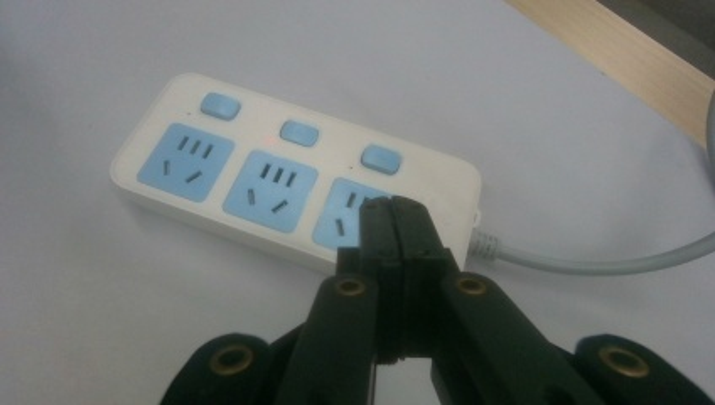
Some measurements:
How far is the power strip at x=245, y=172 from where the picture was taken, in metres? 0.169 m
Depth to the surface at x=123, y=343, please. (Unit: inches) 6.5 in
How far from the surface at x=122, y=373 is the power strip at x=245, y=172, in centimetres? 10.4 cm
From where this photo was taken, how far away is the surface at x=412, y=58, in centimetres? 24.4 cm
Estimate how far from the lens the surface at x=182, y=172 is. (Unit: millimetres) 167 mm
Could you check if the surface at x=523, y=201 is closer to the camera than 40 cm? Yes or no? Yes
